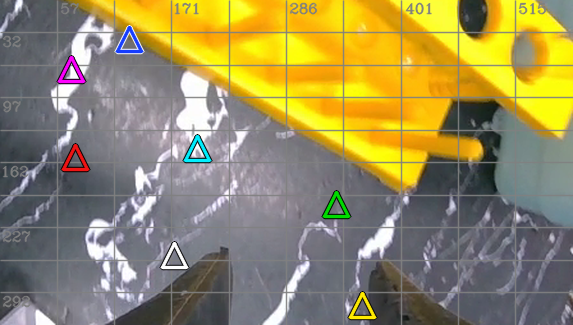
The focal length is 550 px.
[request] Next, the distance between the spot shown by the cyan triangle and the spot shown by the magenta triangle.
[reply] Around 6.2 centimeters.
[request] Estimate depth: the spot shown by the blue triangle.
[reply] Around 24.1 centimeters.
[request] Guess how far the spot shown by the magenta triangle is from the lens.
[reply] Around 23.2 centimeters.
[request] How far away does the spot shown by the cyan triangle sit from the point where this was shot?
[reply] Around 25.8 centimeters.
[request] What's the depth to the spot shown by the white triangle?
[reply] Around 25.8 centimeters.
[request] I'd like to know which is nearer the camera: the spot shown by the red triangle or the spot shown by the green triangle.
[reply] The spot shown by the red triangle.
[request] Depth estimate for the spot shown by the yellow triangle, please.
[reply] Around 30.6 centimeters.
